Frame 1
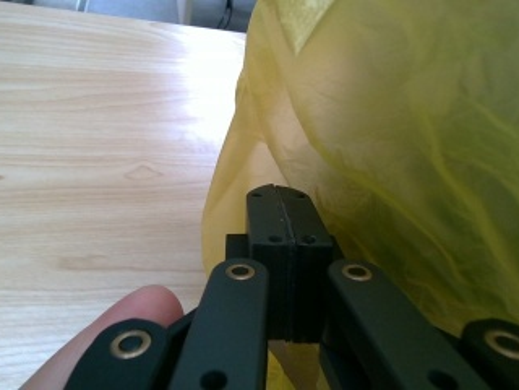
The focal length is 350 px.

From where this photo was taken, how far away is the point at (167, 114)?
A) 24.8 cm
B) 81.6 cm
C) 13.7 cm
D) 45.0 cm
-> A
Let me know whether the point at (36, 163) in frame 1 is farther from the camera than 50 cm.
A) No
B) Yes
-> A
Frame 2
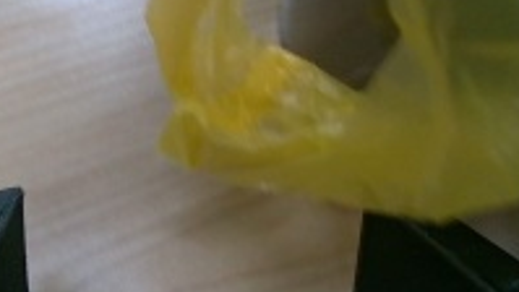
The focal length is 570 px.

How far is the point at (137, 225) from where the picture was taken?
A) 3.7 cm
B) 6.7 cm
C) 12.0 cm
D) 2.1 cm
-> C
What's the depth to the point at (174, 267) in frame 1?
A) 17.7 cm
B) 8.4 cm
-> A
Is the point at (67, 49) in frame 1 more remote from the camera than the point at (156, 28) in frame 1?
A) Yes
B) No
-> B
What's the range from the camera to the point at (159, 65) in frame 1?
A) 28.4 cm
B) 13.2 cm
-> A
